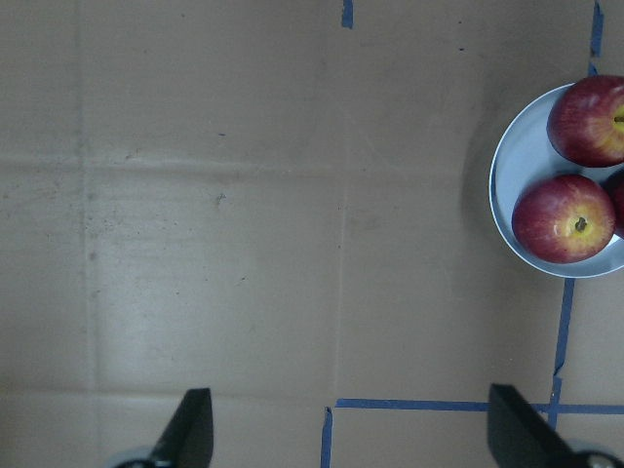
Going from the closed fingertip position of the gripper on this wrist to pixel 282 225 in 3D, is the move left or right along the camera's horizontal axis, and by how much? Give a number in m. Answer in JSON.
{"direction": "left", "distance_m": 0.046}

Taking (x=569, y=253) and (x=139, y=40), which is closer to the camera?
(x=569, y=253)

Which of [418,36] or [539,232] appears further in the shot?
[418,36]

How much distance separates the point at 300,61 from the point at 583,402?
0.452 meters

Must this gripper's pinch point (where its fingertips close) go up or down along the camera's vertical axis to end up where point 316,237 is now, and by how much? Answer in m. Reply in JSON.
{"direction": "up", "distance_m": 0.054}

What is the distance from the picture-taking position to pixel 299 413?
1.536ft

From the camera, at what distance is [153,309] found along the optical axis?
0.451 metres

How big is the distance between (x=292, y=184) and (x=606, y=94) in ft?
0.909

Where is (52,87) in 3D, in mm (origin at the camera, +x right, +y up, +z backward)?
(-249, 135, -421)

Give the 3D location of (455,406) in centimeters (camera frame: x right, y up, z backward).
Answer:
(14.4, -18.3, -47.0)

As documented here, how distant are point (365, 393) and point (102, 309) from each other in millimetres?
279

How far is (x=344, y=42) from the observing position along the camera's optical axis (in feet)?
1.377

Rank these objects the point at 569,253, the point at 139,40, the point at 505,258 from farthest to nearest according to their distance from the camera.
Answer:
the point at 505,258
the point at 139,40
the point at 569,253

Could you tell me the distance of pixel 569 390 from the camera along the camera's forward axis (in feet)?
1.542

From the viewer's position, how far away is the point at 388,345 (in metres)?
0.460

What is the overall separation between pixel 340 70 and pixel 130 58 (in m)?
0.196

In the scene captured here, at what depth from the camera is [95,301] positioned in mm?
449

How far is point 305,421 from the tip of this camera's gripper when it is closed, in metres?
0.340

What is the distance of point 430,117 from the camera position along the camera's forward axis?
430 millimetres

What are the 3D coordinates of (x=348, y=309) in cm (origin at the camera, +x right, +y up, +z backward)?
(3.1, -7.9, -45.4)

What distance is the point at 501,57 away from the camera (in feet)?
1.391

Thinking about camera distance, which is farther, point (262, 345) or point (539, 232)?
point (262, 345)

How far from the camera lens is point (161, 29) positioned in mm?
416

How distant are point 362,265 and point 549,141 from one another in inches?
8.41

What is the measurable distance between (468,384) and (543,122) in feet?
0.889

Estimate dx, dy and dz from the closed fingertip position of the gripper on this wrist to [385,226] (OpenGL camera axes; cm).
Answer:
(5.6, 6.4, -28.4)

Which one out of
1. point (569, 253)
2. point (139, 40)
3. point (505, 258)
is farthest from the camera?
point (505, 258)
